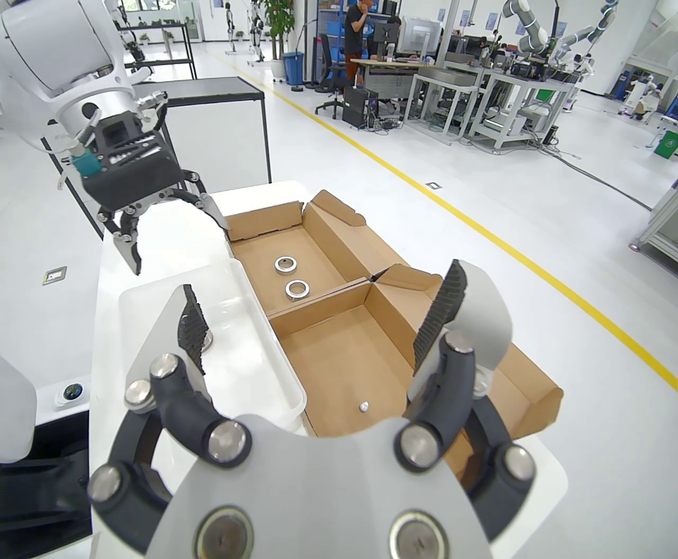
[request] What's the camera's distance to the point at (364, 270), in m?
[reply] 0.533 metres
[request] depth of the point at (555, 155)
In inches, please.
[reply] 125.3 inches
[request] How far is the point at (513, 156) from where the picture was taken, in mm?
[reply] 3107 millimetres
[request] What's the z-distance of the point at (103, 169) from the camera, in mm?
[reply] 184 millimetres
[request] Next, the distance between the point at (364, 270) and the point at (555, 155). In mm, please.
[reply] 4290 millimetres
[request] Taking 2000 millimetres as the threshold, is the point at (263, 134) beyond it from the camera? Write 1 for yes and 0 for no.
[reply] 0
